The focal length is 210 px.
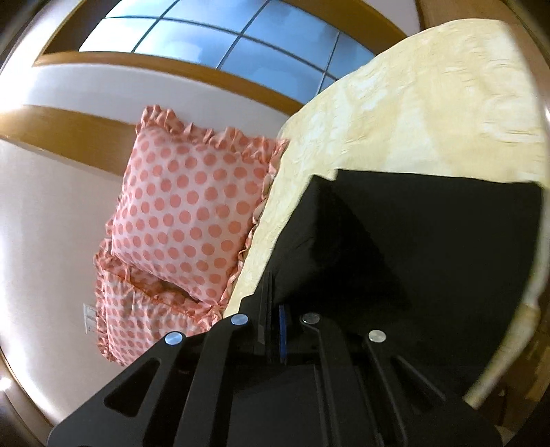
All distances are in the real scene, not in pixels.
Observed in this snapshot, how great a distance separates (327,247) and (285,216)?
17.8 cm

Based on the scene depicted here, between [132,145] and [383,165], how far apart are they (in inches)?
24.70

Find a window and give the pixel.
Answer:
(240, 31)

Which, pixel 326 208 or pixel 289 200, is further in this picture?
pixel 289 200

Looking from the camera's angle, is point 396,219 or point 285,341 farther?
point 396,219

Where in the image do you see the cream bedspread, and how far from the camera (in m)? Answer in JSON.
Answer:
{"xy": [412, 102], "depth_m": 0.119}

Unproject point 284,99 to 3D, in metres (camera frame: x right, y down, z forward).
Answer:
(0.029, -0.404, 0.594)

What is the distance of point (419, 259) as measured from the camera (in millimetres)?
95

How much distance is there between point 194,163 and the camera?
40.4 cm

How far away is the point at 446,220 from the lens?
8.3cm

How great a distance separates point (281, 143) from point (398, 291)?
377 mm

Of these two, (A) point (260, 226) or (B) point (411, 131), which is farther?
(A) point (260, 226)

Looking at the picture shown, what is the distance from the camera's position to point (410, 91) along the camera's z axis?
0.120 metres

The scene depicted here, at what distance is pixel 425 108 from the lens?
106 mm

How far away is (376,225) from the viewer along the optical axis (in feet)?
0.419

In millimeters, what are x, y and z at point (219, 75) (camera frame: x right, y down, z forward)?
(-170, -468, 520)

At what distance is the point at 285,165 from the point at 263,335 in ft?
1.069

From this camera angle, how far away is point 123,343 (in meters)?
0.487

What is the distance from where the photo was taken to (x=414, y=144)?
0.115m
